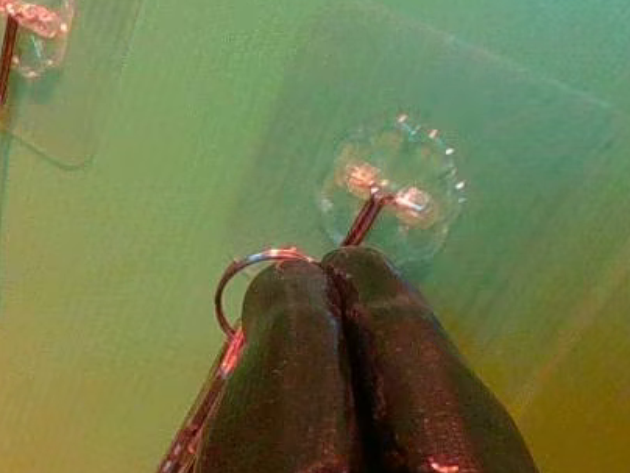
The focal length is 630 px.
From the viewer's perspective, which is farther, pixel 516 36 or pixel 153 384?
pixel 153 384

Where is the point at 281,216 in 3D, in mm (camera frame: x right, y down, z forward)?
(-7, -4, 132)

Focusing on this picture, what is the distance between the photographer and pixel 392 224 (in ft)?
0.405

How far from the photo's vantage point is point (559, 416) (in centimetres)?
11.8

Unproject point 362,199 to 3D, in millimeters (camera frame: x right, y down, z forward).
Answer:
(9, -7, 125)

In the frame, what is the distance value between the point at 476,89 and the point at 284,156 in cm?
4.0

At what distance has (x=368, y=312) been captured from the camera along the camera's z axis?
81 millimetres

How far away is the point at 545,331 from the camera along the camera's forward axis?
0.382ft

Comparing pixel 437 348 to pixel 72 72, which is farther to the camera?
pixel 72 72

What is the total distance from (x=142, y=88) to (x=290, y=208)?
0.044m

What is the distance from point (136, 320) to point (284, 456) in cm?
10.1

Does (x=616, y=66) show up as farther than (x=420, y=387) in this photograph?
Yes

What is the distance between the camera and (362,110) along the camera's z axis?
122 mm

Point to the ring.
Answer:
(251, 259)

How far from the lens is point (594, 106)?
0.107 m

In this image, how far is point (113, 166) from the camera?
0.480ft

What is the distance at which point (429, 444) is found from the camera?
0.203 feet
